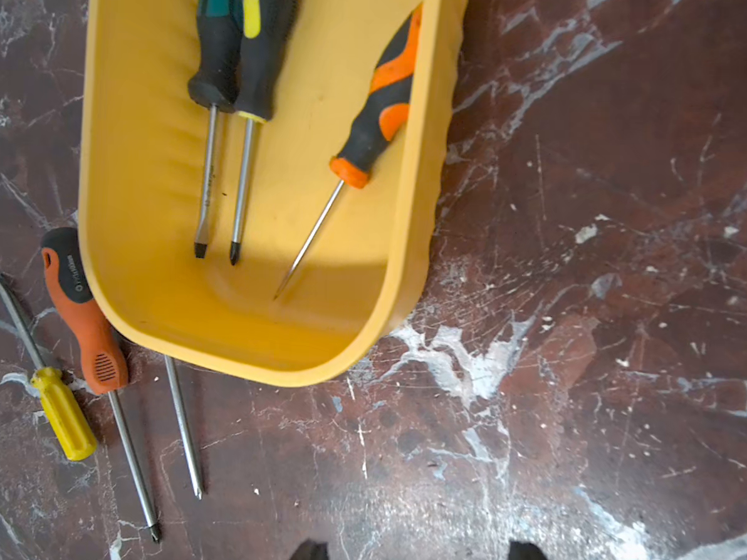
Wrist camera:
> To drag a selection box from the center of the green-handled screwdriver near <210, 97> to the center of the yellow-handled screwdriver near <59, 404> in top-origin pixel coordinates, would the y displacement be negative or positive?
(A) positive
(B) negative
(A) positive
> Which side edge, left or right, would the yellow storage box near <193, 308> leave the frame through if it took the longest horizontal path out?
(A) right
(B) left
(A) right
> If a robot wrongly reported which side of the green-handled screwdriver near <210, 97> the yellow-handled screwdriver near <59, 404> is on, what did it report, right or left?
(A) left
(B) right
(B) right
> Which direction of camera yaw, right or left, would take the green-handled screwdriver near <210, 97> farther from the middle of the image?
(A) right
(B) left
(A) right
> Which side of the yellow-handled screwdriver near <59, 404> is its far side from the gripper, right or left, as the camera sees it?
(A) left
(B) right
(A) left
